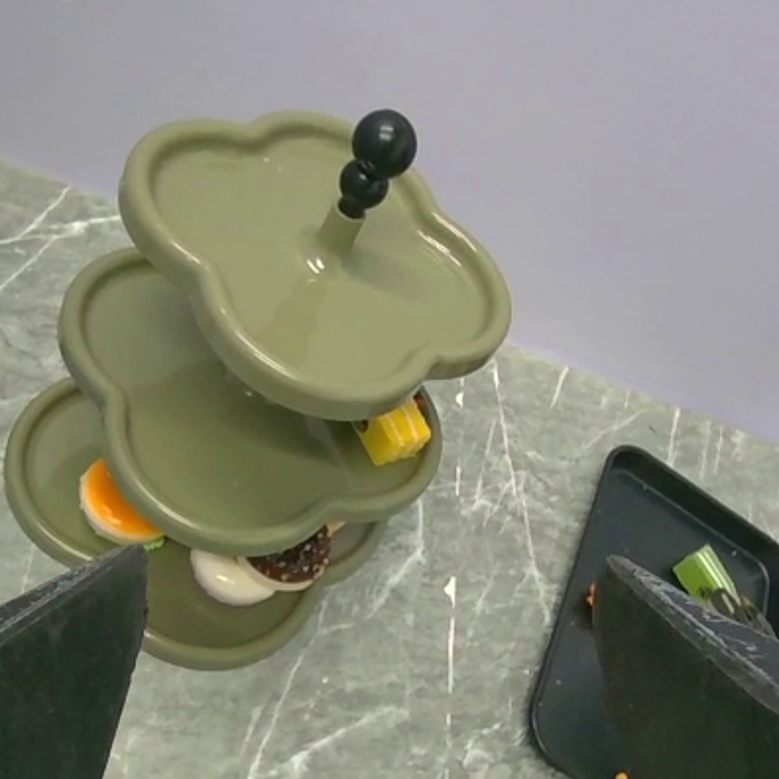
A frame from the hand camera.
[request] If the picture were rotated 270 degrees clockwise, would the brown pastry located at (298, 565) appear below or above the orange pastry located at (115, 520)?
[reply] above
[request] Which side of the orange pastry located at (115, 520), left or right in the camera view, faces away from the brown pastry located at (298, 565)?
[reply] left
